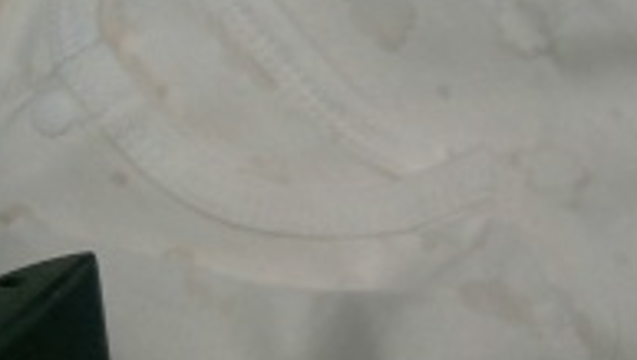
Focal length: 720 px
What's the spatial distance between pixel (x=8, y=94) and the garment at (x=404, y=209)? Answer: I get 92 millimeters.
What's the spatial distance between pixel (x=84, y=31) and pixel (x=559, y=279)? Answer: I get 120 millimeters.
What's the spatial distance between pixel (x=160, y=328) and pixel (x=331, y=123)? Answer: I get 59 millimeters.
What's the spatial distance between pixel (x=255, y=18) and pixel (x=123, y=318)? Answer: I get 75 millimeters.
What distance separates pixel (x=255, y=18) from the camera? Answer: About 174 millimeters.
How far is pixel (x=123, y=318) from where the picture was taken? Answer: The depth is 149 millimeters.
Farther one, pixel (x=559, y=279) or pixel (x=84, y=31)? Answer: Pixel (x=84, y=31), it's more distant.
